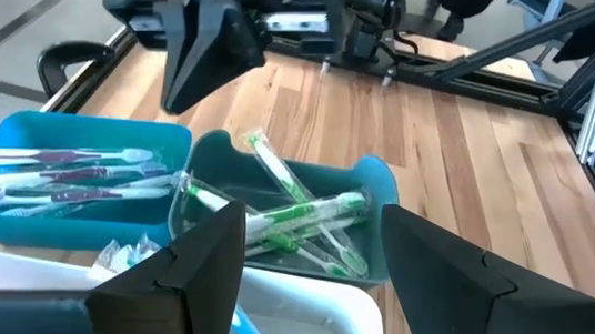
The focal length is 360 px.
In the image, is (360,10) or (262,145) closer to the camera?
(262,145)

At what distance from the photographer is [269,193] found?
0.414 m

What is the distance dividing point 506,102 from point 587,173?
16.1 cm

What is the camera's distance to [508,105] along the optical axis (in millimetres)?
628

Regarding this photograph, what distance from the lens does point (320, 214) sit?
35.9 centimetres

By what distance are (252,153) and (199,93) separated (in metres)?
0.145

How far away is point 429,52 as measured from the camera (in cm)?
67.0

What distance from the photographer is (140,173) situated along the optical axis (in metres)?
0.377

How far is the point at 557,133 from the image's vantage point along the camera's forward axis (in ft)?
1.980

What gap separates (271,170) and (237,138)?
113mm

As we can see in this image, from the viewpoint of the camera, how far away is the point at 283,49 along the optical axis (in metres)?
0.611

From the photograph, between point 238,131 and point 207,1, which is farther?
point 238,131

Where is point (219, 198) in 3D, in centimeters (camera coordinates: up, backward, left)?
(-2.8, -32.1, 7.1)

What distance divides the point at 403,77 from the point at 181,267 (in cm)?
61.0

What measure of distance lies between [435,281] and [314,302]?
0.237 metres

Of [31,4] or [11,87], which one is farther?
[31,4]

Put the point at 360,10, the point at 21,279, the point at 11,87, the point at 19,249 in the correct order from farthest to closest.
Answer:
the point at 11,87
the point at 360,10
the point at 19,249
the point at 21,279

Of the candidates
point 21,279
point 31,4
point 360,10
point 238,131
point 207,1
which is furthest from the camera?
point 31,4

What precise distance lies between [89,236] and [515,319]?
32.4cm

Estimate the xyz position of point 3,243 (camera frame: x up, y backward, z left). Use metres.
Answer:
(-0.070, -0.316, 0.270)

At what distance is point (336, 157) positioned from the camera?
48.2 centimetres

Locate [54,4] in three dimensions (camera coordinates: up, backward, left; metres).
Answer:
(1.001, -2.123, 1.498)

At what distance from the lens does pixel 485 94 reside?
0.620m
